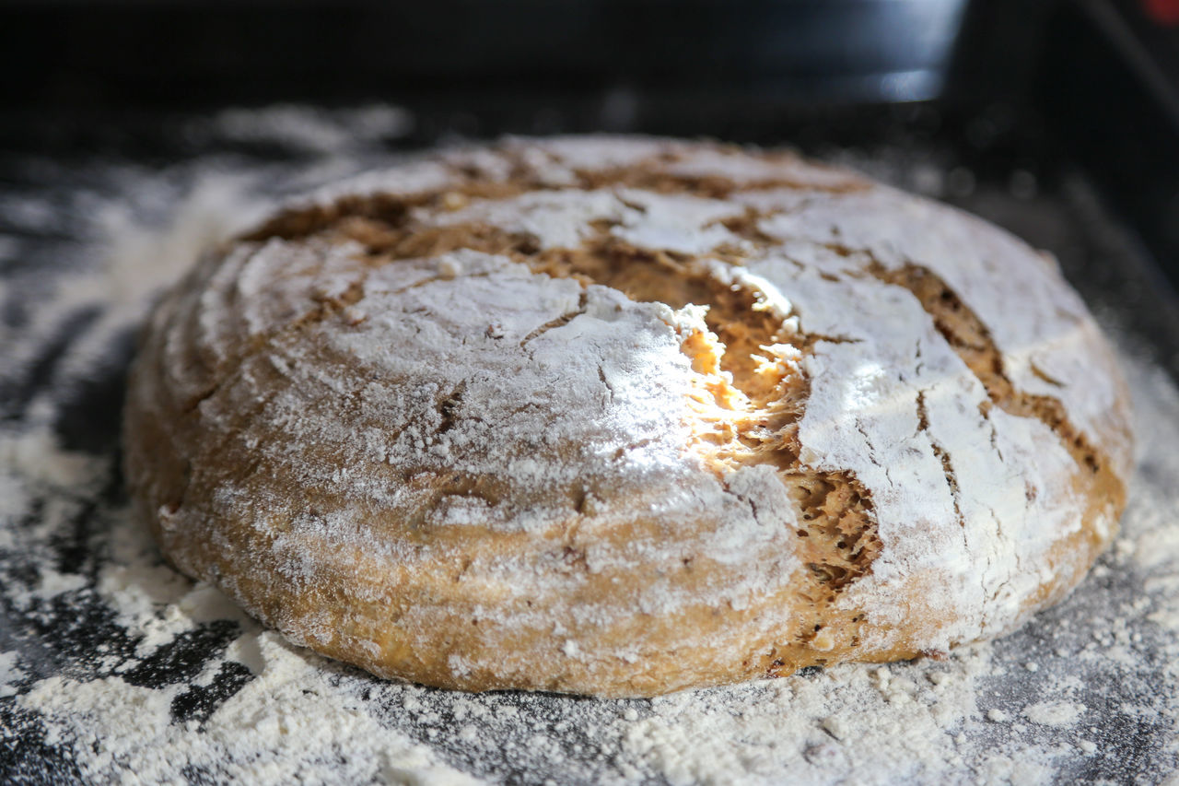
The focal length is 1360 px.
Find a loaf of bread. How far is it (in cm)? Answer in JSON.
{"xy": [627, 420], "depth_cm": 32.0}
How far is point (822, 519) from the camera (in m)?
0.32
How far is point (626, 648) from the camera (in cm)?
30.9
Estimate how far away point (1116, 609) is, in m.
0.35
